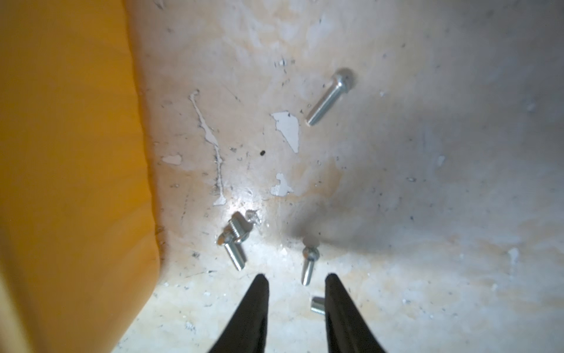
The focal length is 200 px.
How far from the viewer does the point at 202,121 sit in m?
0.099

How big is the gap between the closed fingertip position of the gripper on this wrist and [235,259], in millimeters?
40

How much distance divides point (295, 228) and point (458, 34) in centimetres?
11.3

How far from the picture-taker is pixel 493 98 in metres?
0.091

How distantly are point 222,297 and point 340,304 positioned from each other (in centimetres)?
8.6

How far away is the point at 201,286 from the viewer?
125mm

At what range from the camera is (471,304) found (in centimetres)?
12.0

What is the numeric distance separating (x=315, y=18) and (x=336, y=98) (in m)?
0.033

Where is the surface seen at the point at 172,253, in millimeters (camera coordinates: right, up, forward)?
(-68, -45, 120)

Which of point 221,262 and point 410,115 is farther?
point 221,262

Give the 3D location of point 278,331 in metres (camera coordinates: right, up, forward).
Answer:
(-0.004, -0.098, 0.132)

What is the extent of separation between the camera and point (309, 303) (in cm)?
12.5

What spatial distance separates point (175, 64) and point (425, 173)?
0.133 meters

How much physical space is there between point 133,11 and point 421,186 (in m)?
0.158

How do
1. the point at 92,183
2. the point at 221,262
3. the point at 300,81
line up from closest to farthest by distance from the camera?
1. the point at 92,183
2. the point at 300,81
3. the point at 221,262

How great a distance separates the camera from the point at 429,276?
0.382 ft

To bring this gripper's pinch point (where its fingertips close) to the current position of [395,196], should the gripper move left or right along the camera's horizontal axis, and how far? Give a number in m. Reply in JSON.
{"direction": "right", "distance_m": 0.054}

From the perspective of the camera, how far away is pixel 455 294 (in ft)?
0.390

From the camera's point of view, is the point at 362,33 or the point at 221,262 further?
the point at 221,262

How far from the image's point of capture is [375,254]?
0.375 ft

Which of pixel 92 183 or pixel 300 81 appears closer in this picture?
pixel 92 183

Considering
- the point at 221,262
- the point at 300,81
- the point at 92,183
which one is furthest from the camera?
the point at 221,262

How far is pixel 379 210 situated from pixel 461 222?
0.045 m

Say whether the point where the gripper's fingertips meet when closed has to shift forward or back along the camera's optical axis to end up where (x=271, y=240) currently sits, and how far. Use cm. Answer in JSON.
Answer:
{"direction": "forward", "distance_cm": 2.0}

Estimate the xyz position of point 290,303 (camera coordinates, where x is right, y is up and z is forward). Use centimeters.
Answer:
(0.4, -7.6, 12.6)

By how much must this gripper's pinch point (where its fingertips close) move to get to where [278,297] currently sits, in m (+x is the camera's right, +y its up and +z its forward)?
(-0.008, -0.021, 0.031)

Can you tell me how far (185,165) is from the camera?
0.106 m
